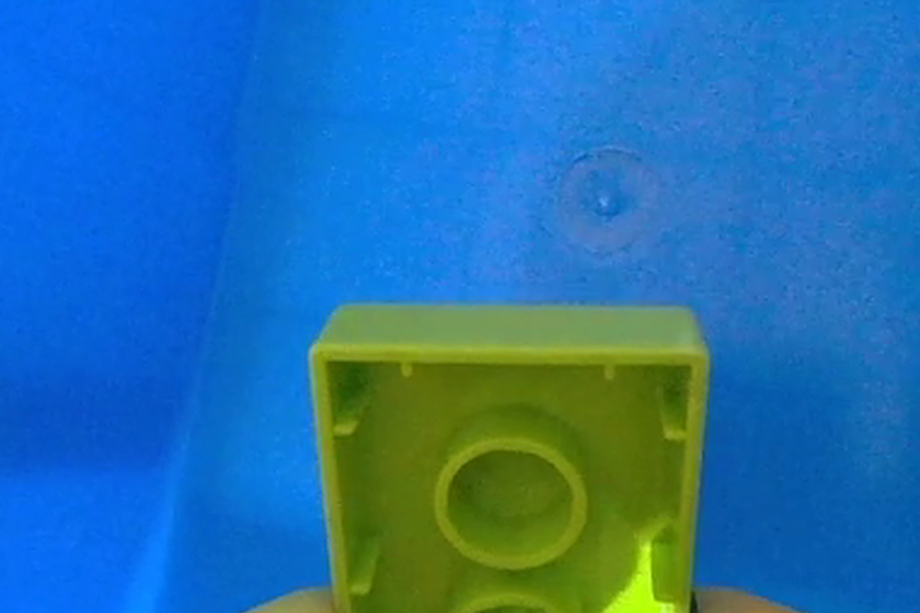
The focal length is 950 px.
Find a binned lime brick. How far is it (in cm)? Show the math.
Pixel: (507, 449)
Edges: (335, 586), (688, 586)
Size in pixels = 688 - 335 = 353 px
True size: about 3.0 cm
Distance from the camera = focal length * true size / size in pixels = 950 * 3.0 / 353 = 8.1 cm
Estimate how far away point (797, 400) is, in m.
0.136
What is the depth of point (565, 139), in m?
0.149
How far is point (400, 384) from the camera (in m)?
0.081
